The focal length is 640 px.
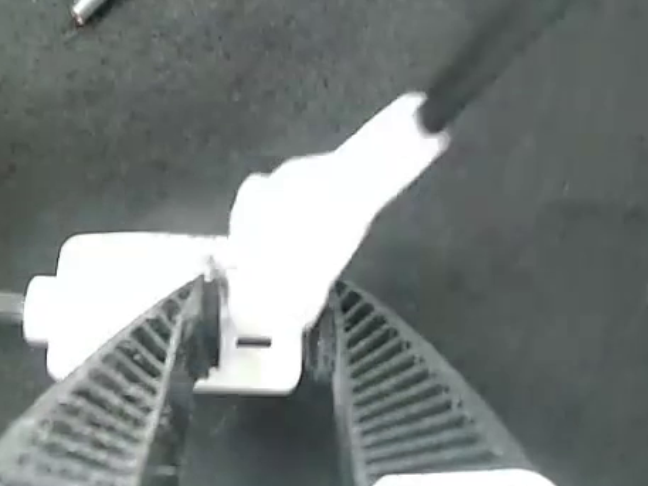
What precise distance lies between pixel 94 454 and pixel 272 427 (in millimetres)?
52

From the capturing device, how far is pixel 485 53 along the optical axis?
0.155m

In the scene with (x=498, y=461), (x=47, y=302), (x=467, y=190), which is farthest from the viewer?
(x=467, y=190)

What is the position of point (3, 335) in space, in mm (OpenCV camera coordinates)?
(-68, 20, 133)

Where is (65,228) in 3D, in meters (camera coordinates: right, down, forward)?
(-0.057, -0.003, 0.139)

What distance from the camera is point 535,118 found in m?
0.154

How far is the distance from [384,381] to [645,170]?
0.090 meters

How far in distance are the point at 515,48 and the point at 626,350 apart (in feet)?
0.238

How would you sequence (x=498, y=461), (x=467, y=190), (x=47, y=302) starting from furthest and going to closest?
(x=467, y=190)
(x=47, y=302)
(x=498, y=461)

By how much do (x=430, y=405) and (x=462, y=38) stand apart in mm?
97

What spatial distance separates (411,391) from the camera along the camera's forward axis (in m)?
0.099

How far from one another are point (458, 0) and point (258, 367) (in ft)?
0.334

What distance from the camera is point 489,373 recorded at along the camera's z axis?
0.458 feet

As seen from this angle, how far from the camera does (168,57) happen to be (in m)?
0.151

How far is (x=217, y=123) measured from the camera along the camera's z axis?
0.148 m

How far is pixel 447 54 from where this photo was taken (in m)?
0.156

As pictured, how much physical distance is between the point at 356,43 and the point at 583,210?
6.5 cm

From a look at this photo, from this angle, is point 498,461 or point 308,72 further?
point 308,72

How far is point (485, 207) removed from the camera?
148mm

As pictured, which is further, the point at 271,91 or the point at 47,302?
the point at 271,91

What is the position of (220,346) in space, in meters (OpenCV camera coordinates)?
(-0.020, 0.020, 0.123)

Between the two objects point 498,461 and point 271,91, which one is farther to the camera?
point 271,91

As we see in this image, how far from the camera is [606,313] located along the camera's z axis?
0.474 ft
